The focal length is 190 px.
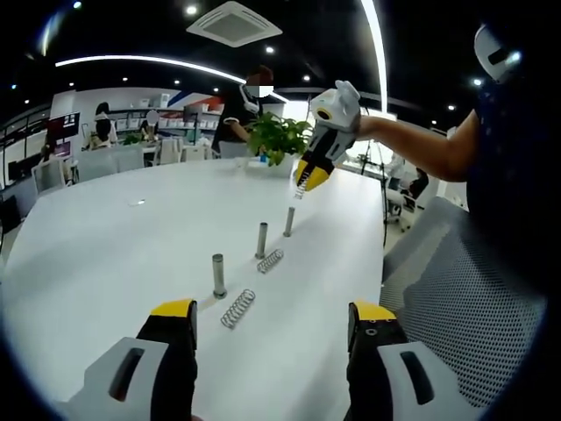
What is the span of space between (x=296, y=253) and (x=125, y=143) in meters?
3.775

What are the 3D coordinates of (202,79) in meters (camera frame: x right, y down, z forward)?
(-2.092, -3.902, 3.852)

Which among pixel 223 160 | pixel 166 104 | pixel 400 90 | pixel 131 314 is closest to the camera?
pixel 131 314

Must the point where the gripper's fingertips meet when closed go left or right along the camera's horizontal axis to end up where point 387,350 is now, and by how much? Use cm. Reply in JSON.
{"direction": "right", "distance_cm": 4.1}

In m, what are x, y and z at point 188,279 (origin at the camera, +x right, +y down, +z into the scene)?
(-0.117, 0.081, 0.214)

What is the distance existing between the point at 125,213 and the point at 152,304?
0.305 m

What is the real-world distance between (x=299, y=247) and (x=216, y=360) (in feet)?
0.780

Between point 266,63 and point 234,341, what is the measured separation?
5.104 metres

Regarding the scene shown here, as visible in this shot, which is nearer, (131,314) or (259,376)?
(259,376)

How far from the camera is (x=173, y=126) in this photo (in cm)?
403.6

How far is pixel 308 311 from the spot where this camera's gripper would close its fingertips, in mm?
102

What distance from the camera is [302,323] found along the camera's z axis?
0.593 feet

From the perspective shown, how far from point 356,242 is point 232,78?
514.7 centimetres

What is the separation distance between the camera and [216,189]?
0.593m

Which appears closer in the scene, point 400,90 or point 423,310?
point 423,310

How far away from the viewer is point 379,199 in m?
0.807

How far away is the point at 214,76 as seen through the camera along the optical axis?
3928 mm

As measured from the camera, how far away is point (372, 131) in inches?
11.40

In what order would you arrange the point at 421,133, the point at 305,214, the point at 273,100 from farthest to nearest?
1. the point at 273,100
2. the point at 305,214
3. the point at 421,133

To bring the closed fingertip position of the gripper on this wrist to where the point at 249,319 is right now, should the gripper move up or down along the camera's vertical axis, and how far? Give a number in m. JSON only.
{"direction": "down", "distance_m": 0.051}

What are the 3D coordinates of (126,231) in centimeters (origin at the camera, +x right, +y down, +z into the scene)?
(-29.6, 2.8, 27.6)

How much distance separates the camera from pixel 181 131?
4.143 m

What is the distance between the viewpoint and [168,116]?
387.0 centimetres

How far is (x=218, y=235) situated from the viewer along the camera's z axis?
328 millimetres

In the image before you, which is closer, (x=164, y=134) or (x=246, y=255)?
(x=246, y=255)

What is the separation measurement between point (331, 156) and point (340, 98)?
0.101 m

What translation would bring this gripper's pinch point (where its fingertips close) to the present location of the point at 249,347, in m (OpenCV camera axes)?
(-0.030, 0.065, 0.029)
